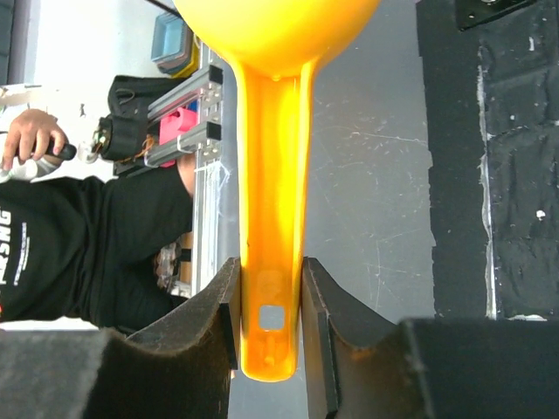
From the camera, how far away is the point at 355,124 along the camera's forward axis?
18.33 inches

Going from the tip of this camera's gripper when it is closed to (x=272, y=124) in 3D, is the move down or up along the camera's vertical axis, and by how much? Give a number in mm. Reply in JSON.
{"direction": "up", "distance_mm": 46}

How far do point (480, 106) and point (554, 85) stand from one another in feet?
0.190

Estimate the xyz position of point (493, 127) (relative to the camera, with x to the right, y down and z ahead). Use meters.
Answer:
(0.198, -0.077, 0.351)

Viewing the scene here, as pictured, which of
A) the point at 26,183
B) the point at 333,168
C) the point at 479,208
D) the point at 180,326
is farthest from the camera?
the point at 26,183

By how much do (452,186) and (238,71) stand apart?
31.9 centimetres

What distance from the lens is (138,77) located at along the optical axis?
6.714 ft

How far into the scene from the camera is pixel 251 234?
12.5cm

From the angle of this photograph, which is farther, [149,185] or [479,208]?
[149,185]

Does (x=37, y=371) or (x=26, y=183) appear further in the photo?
(x=26, y=183)

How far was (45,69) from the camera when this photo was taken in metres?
1.832

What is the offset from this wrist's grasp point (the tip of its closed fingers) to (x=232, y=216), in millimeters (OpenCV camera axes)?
(-77, -9, 493)

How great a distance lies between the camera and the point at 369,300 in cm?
42.7

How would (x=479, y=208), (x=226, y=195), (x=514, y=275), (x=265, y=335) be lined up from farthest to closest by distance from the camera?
1. (x=226, y=195)
2. (x=479, y=208)
3. (x=514, y=275)
4. (x=265, y=335)

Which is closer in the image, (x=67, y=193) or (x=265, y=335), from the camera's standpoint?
(x=265, y=335)

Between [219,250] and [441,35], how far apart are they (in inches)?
18.05

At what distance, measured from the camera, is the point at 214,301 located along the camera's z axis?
94 millimetres

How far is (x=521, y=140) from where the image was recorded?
13.08 inches

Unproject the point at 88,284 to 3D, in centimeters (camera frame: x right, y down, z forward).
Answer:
(-48.1, 18.8, 94.6)

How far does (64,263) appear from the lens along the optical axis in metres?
0.904

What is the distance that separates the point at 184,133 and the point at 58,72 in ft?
5.080

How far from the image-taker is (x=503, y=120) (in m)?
0.345

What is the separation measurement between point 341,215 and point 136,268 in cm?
72.4

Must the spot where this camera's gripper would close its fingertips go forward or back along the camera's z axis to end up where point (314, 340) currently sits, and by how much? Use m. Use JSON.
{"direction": "back", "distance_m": 0.050}

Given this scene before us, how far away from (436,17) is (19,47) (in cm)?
199.9

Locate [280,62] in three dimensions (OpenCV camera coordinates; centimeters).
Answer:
(0.0, -4.1, 10.5)

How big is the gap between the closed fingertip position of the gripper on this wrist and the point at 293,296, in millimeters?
21
